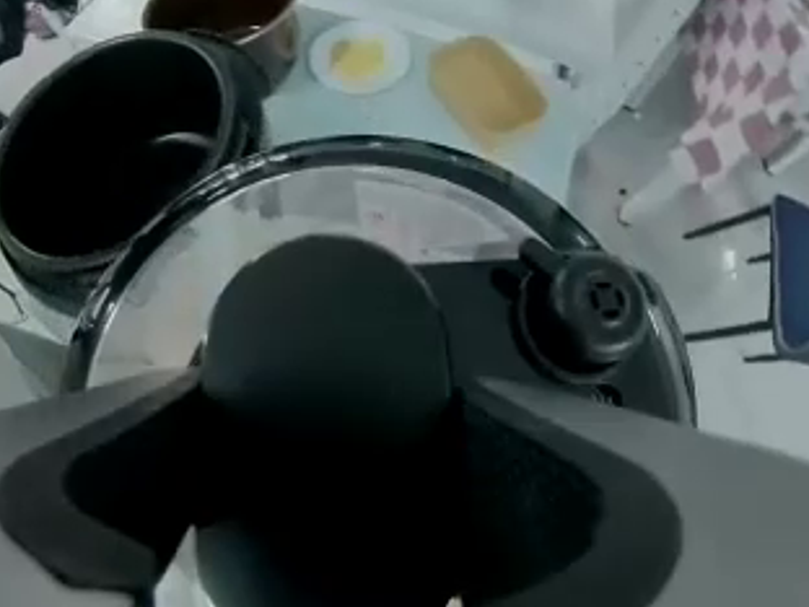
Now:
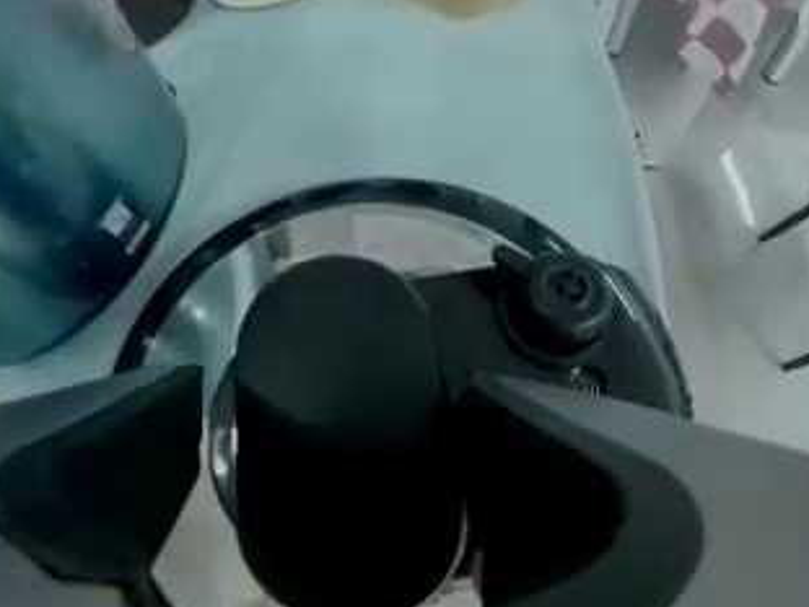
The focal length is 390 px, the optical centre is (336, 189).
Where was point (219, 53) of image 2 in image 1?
[303, 125]
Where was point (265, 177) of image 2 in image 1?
hidden
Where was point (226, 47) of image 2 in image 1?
[310, 121]
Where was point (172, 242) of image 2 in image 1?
hidden
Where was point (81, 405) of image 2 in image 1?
on the gripper
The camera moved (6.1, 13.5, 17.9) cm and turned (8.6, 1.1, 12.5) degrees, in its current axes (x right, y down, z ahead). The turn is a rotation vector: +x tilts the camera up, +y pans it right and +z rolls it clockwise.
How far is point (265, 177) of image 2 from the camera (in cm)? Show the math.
In image 1: hidden, so can't triangulate
Estimated depth ≈ 26.0 cm
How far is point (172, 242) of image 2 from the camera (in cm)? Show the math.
In image 1: hidden, so can't triangulate
Estimated depth ≈ 23.9 cm
